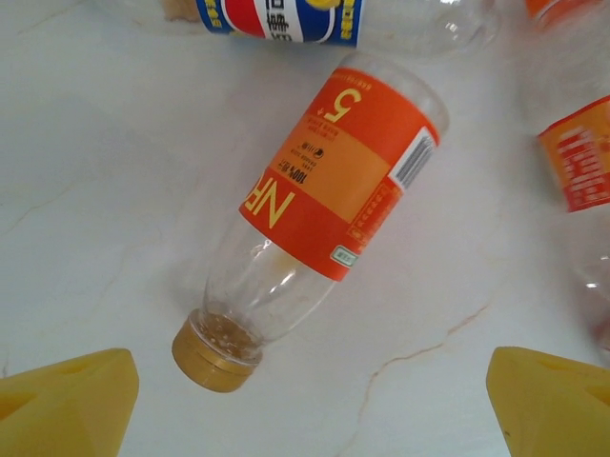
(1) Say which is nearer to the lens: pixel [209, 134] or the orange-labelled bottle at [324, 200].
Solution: The orange-labelled bottle at [324, 200]
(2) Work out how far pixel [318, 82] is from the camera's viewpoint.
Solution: About 8.2 inches
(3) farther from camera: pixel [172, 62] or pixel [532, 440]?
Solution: Pixel [172, 62]
